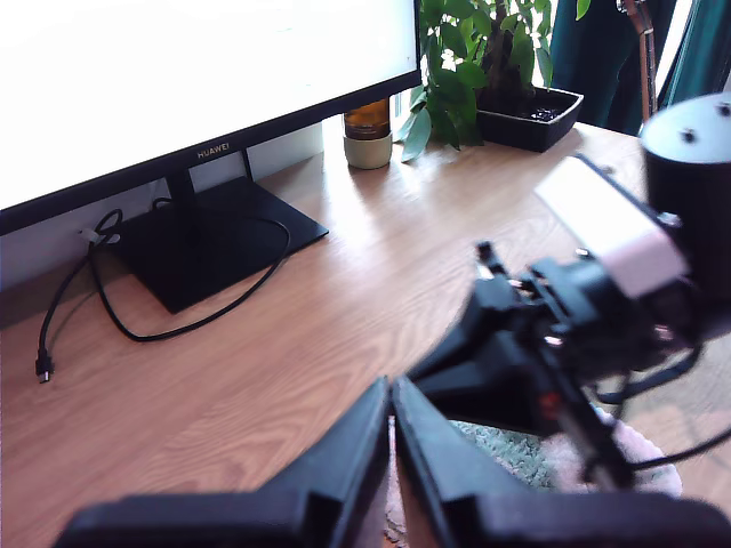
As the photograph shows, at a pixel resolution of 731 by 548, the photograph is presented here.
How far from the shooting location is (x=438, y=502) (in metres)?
0.077

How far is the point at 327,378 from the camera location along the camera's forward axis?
1.297 feet

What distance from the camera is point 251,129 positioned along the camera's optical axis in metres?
0.474

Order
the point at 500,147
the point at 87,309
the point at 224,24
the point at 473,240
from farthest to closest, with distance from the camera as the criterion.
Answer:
the point at 500,147 → the point at 473,240 → the point at 87,309 → the point at 224,24

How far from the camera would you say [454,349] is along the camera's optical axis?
28.1cm

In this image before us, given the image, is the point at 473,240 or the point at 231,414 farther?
the point at 473,240

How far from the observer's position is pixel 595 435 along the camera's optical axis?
0.233 m

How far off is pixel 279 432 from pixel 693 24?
1573 millimetres

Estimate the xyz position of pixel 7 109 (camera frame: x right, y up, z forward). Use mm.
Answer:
(-244, 114, 344)

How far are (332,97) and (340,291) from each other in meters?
0.200

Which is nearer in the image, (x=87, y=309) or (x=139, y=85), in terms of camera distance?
(x=139, y=85)

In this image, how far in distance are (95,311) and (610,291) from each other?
0.424 metres

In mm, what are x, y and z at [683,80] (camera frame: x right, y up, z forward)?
(869, 560, 1453)

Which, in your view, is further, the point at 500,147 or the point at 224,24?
the point at 500,147

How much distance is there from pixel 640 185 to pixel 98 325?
0.592 metres

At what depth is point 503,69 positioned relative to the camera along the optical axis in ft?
2.219

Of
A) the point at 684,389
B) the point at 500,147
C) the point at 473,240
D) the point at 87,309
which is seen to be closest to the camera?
the point at 684,389

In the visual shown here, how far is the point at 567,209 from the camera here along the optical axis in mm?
223

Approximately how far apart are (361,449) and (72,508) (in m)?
0.312

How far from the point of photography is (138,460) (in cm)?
34.5

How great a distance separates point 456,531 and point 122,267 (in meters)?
0.524

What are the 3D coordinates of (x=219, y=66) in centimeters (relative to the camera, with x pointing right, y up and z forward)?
(-12.7, 17.7, 43.1)

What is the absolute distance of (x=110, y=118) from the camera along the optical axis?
390 mm
